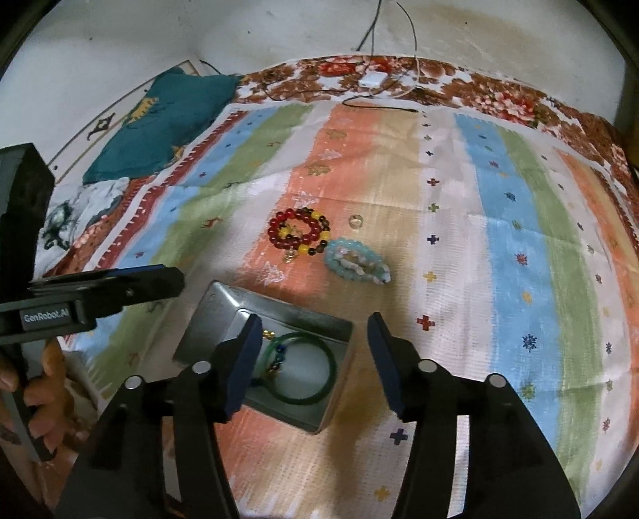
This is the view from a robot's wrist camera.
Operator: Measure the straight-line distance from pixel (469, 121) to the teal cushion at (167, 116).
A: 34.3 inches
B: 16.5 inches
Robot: A: 34.3 inches
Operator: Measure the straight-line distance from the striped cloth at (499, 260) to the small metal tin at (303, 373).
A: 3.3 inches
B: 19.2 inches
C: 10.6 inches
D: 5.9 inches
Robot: C: 10.6 inches
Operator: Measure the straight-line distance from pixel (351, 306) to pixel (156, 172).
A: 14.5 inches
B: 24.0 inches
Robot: B: 24.0 inches
